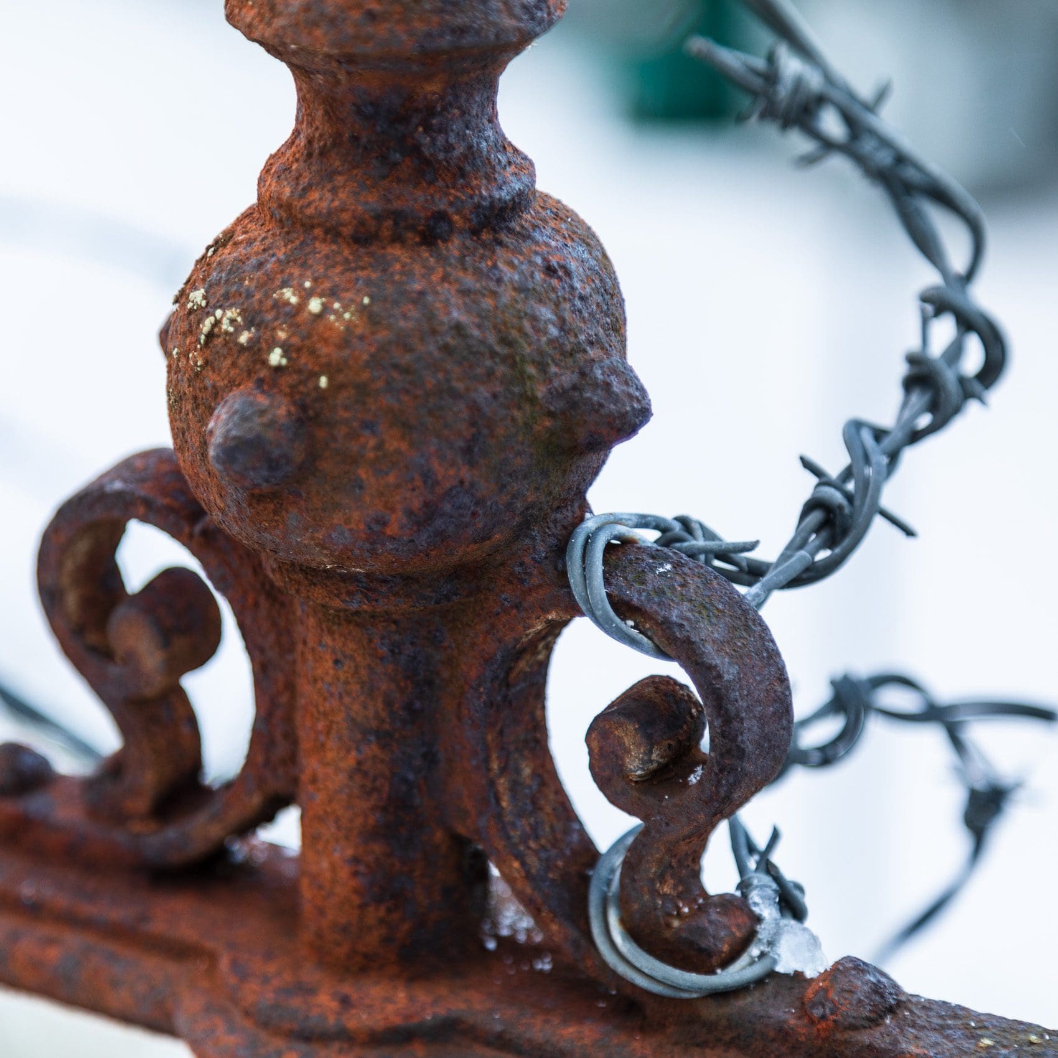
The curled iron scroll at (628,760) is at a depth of 33.7cm.
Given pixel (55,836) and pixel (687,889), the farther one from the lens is pixel (55,836).
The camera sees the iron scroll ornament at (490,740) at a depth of 35.3cm.
